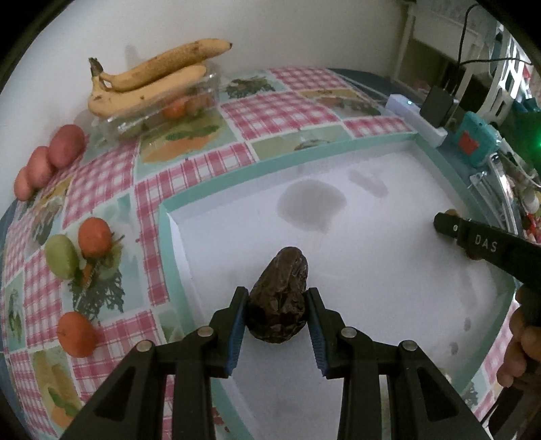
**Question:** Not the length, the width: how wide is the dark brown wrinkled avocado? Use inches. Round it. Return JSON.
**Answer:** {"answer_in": 1}

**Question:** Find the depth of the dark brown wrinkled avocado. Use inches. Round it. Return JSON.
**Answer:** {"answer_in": 4}

